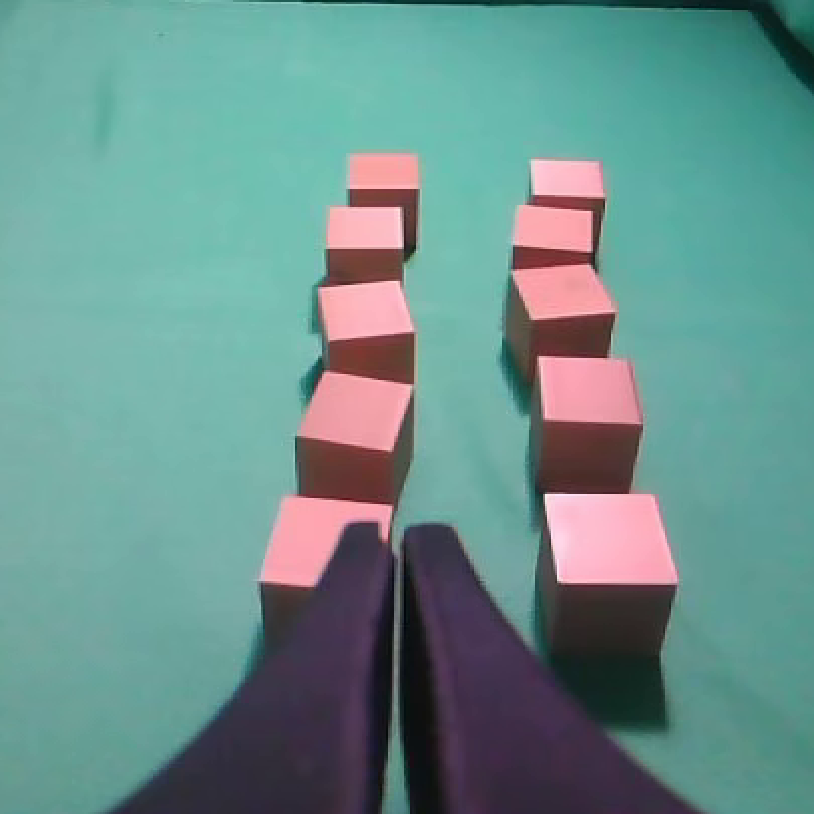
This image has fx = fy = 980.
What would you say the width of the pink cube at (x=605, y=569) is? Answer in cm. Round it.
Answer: roughly 4 cm
